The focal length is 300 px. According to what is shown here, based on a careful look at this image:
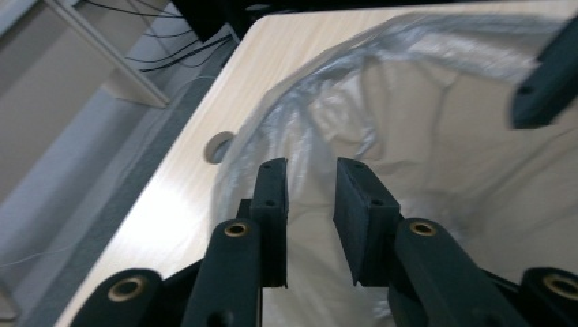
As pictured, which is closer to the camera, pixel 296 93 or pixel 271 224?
pixel 271 224

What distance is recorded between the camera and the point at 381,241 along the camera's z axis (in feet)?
0.246

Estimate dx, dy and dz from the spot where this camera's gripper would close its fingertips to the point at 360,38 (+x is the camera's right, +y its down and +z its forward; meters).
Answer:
(0.025, -0.068, 0.029)

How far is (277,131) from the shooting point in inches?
5.55

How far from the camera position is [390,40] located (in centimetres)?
13.7

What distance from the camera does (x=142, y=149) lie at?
154.5cm

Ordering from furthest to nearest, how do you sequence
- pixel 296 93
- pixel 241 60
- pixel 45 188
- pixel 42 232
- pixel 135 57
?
pixel 135 57
pixel 45 188
pixel 42 232
pixel 241 60
pixel 296 93

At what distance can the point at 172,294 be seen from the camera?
0.063 metres

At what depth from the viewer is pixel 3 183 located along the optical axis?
1.163 m

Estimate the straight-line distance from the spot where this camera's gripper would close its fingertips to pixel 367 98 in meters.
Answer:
0.058

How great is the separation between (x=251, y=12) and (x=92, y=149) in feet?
3.994

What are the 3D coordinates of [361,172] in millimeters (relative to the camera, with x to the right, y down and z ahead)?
(22, 2, 89)

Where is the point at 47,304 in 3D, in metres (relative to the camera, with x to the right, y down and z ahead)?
(-1.031, 0.599, 1.253)

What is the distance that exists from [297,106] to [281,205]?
75mm

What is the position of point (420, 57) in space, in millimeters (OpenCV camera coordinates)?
(60, -49, 135)

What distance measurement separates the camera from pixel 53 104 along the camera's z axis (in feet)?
4.083

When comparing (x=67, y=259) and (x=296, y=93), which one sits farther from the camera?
(x=67, y=259)

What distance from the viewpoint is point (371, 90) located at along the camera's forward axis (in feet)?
0.470

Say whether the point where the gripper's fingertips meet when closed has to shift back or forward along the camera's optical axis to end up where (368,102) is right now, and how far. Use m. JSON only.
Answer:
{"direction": "forward", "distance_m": 0.032}

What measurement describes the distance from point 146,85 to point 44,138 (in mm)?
511

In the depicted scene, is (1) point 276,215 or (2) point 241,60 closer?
(1) point 276,215

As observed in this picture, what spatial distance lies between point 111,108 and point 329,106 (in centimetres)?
212.2

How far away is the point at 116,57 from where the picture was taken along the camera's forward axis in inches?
54.28

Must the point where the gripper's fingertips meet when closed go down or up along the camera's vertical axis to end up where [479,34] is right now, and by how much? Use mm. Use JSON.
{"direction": "up", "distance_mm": 62}

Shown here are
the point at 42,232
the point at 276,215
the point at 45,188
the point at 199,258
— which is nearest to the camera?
the point at 276,215

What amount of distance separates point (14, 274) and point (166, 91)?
3.889 feet

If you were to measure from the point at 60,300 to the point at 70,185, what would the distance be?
25.96 inches
